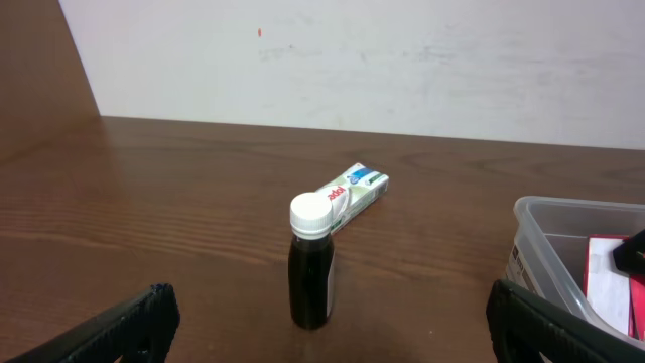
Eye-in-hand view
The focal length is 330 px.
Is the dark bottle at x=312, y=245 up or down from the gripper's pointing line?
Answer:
Down.
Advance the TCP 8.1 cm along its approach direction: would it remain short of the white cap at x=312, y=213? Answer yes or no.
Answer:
Yes.
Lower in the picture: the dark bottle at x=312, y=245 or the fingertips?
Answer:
The fingertips.
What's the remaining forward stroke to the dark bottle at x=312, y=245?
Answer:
119 mm.
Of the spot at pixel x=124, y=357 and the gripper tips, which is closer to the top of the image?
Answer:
The gripper tips.
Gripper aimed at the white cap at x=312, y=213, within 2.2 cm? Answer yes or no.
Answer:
No.
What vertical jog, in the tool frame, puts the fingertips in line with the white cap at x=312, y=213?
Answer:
47 mm down.
